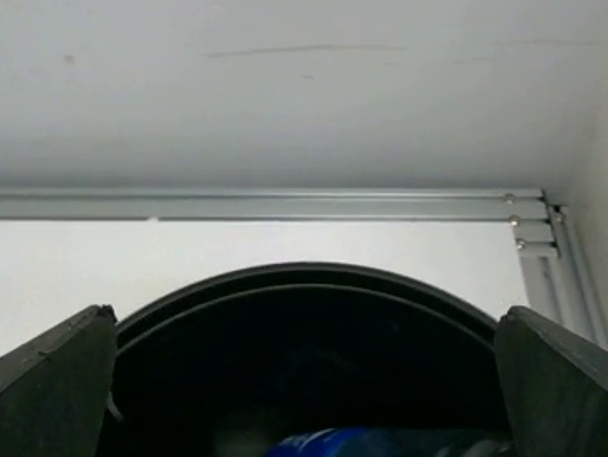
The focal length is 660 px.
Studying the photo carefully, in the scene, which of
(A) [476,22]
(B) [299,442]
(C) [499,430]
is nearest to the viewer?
(C) [499,430]

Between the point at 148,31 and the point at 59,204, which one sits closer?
the point at 148,31

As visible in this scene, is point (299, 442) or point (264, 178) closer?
point (299, 442)

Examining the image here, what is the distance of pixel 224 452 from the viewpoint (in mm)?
380

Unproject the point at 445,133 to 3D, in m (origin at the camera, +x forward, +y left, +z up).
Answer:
(0.659, -0.142, 0.095)

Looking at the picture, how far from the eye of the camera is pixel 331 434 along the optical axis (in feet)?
1.114

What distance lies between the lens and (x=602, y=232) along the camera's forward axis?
2.042 feet

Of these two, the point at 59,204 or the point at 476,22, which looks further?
the point at 59,204

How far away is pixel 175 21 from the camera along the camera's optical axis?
576mm

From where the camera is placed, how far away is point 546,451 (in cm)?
11.7

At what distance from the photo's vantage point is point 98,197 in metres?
0.706

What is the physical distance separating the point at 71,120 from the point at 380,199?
322 millimetres

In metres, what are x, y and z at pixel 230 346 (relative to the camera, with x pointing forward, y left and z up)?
(0.316, 0.035, -0.056)

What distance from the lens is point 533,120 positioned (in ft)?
2.108

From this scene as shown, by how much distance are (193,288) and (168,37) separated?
1.203ft

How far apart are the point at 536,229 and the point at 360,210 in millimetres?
178

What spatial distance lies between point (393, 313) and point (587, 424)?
19.6 cm

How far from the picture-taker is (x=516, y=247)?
63.8 cm

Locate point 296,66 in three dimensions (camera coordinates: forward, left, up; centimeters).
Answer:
(60.8, 0.7, 14.9)

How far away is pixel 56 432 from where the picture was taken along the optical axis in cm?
11.4

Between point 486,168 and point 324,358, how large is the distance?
1.385 ft

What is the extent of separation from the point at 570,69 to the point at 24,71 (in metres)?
0.507

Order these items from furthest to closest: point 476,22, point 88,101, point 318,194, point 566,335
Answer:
point 318,194
point 88,101
point 476,22
point 566,335
